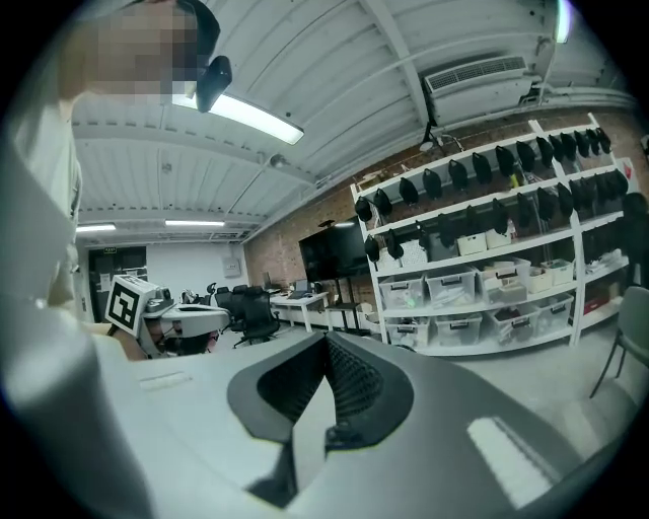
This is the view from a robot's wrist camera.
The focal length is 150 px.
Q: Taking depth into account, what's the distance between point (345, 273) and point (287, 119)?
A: About 1.91 metres.
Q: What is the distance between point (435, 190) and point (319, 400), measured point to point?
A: About 2.03 metres.
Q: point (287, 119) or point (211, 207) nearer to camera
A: Point (287, 119).
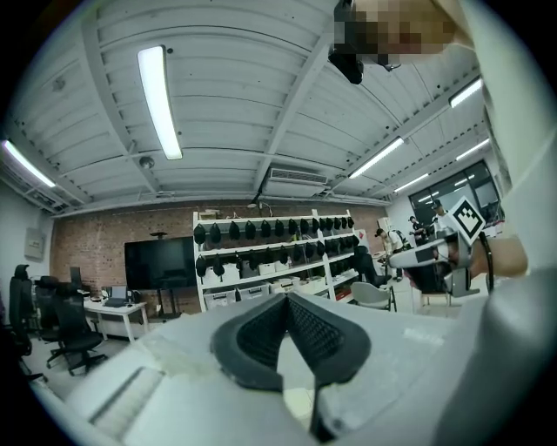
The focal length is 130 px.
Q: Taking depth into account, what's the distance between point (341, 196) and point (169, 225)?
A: About 3.65 metres.
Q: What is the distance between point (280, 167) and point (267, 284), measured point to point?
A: About 1.96 metres.
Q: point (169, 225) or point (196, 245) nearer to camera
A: Point (196, 245).
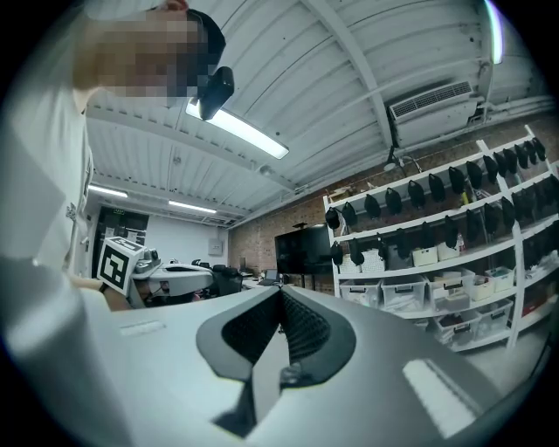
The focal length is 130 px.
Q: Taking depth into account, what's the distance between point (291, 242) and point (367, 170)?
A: About 1.67 metres.
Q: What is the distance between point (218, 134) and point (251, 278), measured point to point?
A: About 3.05 metres.
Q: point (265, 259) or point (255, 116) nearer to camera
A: Point (255, 116).
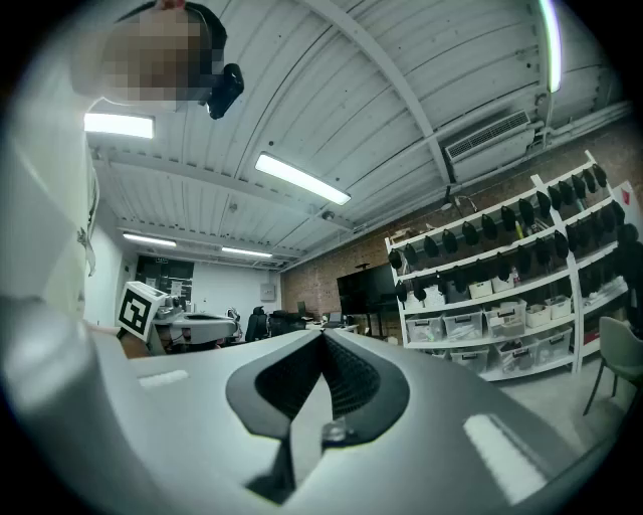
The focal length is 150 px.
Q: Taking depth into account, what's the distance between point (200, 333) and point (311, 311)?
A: About 3.96 metres.
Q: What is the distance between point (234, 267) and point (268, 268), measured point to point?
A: About 1.17 metres.
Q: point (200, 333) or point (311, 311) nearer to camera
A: Point (200, 333).
